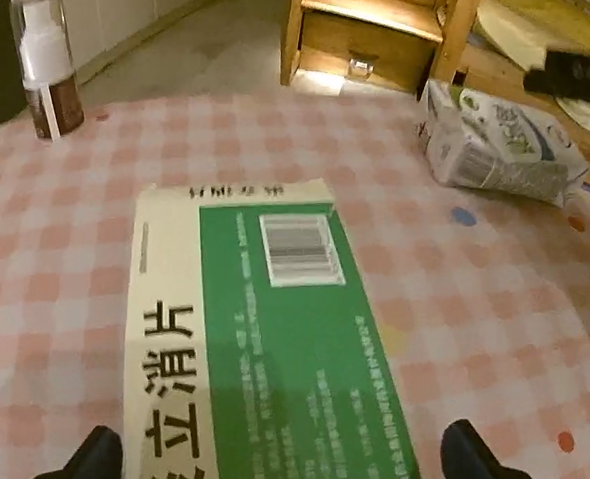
Question: What's the range from the camera to the spot at (x=70, y=355)? Answer in inches.
Answer: 5.3

Question: How do the spot at (x=390, y=363) and the spot at (x=0, y=18) compare, which is closer to the camera?
Answer: spot at (x=390, y=363)

Question: Identify the one closer to the camera: the spot at (x=551, y=438) or the spot at (x=58, y=129).
Answer: spot at (x=551, y=438)

Question: Tell me if the spot at (x=50, y=60) is nearer to the camera than 4.3 in. (Y/N)
Answer: N

